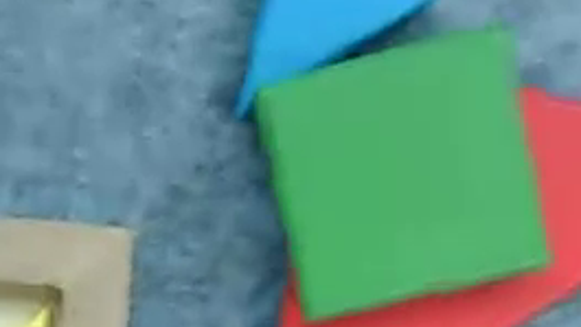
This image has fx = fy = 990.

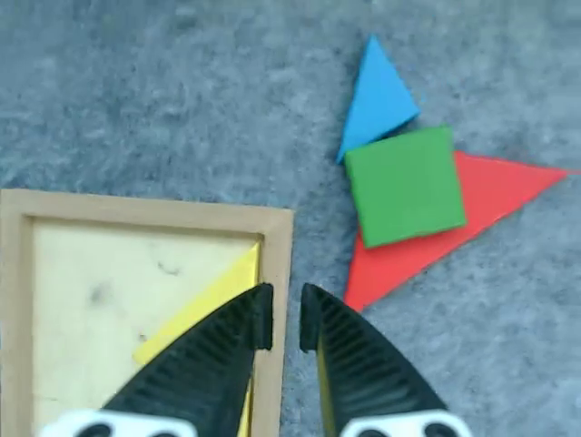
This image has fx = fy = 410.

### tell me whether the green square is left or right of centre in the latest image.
right

